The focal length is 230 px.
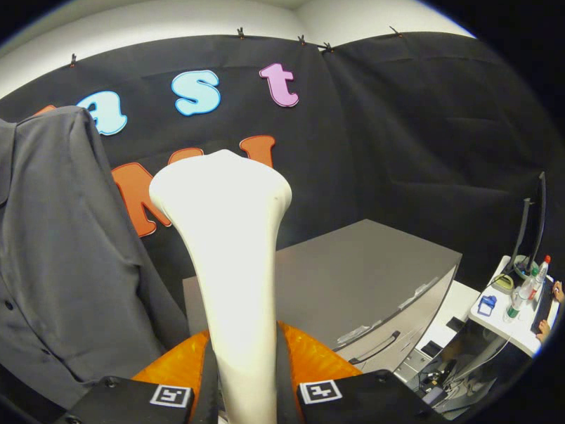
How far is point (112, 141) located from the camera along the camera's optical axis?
0.60 metres

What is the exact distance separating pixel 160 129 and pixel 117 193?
0.63 meters

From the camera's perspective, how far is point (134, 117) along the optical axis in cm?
63.7

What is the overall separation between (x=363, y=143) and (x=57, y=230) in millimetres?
1311

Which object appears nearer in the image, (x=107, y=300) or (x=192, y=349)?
(x=192, y=349)

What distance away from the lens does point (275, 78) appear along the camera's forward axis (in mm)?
941

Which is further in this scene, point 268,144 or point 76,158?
point 268,144

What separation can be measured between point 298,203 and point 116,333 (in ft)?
3.34

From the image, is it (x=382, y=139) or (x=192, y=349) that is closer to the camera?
(x=192, y=349)

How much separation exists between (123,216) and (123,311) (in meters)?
0.14

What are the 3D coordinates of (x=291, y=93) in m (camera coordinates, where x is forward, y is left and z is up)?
(1.005, -0.071, 0.691)

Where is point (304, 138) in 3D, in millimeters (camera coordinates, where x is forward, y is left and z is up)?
(1095, -123, 430)

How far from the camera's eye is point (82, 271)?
17.7 centimetres

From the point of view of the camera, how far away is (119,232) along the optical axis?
20.6 centimetres

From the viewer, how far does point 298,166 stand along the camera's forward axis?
1.11 metres

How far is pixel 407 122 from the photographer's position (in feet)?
2.99

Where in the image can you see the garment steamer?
(229, 266)

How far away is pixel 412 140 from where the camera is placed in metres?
0.94
